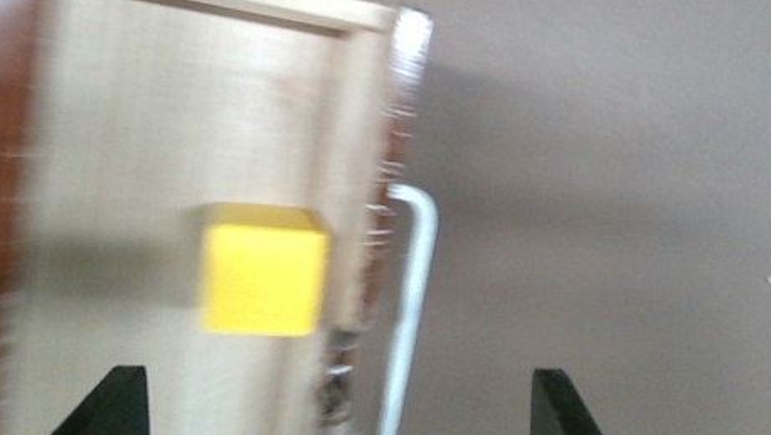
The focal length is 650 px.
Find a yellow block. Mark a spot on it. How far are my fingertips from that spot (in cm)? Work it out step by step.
Where the fingertips would meet: at (339, 404), depth ≈ 16.4 cm
Yellow block: at (265, 252), depth ≈ 26.6 cm
Forward = object depth − fingertip depth = 26.6 − 16.4 = 10.2 cm
Right of the fingertips ≈ -3.7 cm
Down from the fingertips ≈ -2.4 cm
Distance = √(forward² + right² + down²) = √(10.2² + (-3.7)² + (-2.4)²) = 11.1 cm
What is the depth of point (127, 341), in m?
0.298
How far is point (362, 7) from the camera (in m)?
0.278
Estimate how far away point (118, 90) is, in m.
0.279
